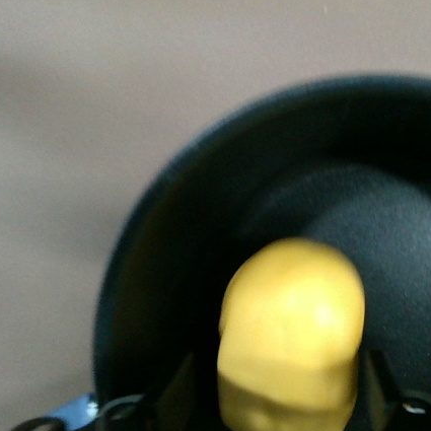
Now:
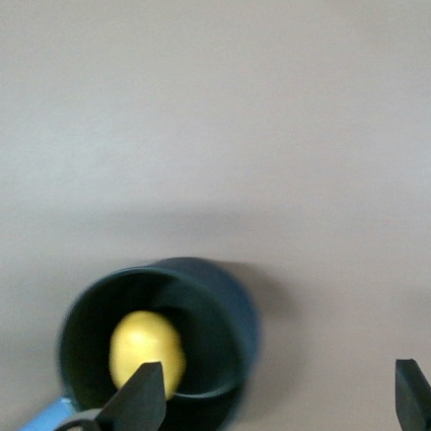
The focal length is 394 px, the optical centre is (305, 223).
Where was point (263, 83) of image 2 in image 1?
out of view
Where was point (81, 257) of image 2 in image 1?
[179, 125]
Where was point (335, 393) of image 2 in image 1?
out of view
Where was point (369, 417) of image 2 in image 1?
out of view
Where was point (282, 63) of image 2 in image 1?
out of view
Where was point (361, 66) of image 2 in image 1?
out of view
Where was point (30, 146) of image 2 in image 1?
out of view
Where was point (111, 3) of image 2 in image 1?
out of view
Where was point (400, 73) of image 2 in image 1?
out of view
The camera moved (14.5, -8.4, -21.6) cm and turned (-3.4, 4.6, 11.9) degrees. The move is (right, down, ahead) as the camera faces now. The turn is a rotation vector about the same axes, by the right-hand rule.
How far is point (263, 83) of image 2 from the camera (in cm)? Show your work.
Same point in image 1: out of view, so can't triangulate
Depth ≈ 38.1 cm
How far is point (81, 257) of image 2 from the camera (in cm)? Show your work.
Same point in image 1: (179, 125)
Lens distortion: small
Corrected for the turn = (179, 125) rotated by (3.4, -4.6, -11.9) degrees = (120, 129)
Parallax in y = 129 − 257 = -128 px
Pixels from centre = 129 − 223 = -94 px
Depth = (focal length × move down − pixels from centre × move ahead) ÷ parallax = (394 × (-8.4) − (-94) × (-21.6)) ÷ (-128) = (-3309.6 − 2030.4) ÷ (-128) = -5340 ÷ (-128) = 41.7 cm
